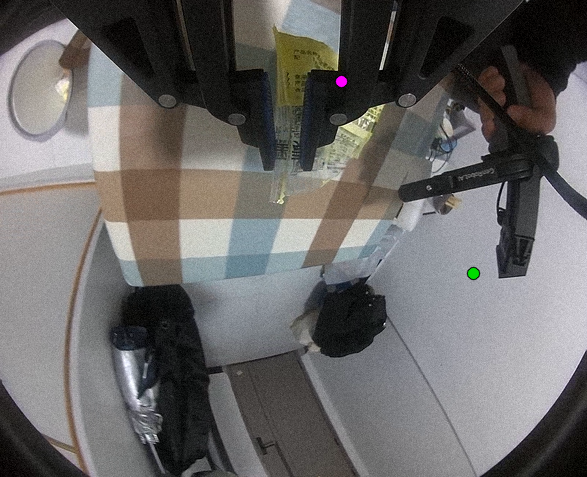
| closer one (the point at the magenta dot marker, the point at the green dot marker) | point at the magenta dot marker |
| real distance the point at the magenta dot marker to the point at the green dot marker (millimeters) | 1098 |
